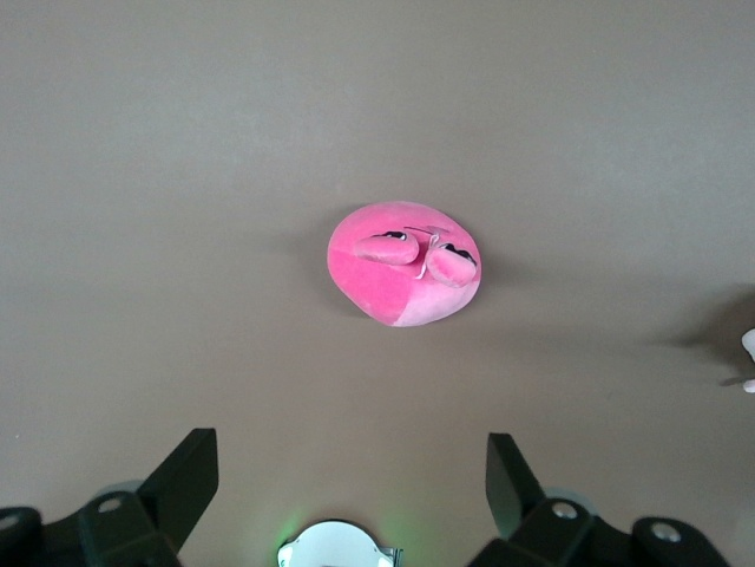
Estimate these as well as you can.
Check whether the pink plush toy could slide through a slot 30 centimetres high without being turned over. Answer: Yep.
